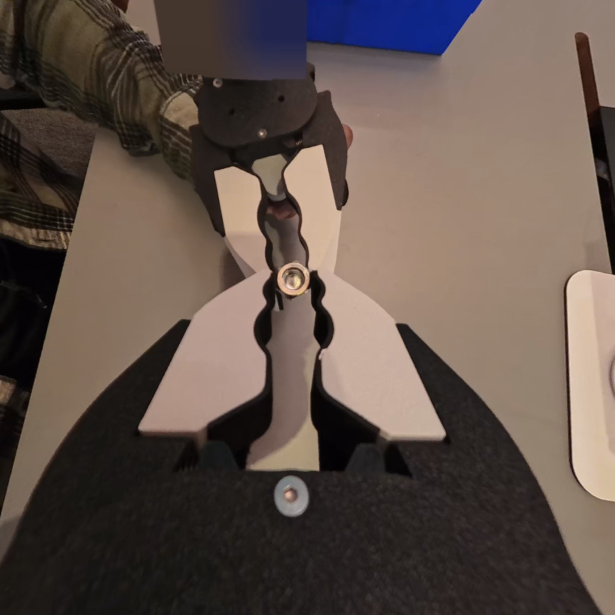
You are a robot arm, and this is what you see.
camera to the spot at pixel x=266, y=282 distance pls Seen from the camera, the spot at pixel x=266, y=282 lies at a depth of 114 mm.
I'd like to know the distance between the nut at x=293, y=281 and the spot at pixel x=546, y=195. The nut at x=293, y=281 and the spot at pixel x=546, y=195 sit about 375 mm from each other.
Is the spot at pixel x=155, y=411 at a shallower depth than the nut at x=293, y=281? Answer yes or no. Yes
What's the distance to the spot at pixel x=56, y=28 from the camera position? The spot at pixel x=56, y=28 is at a depth of 226 mm.
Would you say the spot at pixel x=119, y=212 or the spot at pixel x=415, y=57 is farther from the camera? Depth comparison of the spot at pixel x=119, y=212 and the spot at pixel x=415, y=57: the farther is the spot at pixel x=415, y=57.
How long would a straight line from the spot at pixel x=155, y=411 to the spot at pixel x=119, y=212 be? From the spot at pixel x=155, y=411 to the spot at pixel x=119, y=212 it is 293 mm.
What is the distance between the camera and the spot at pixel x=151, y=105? The spot at pixel x=151, y=105 appears at a camera distance of 237 mm.
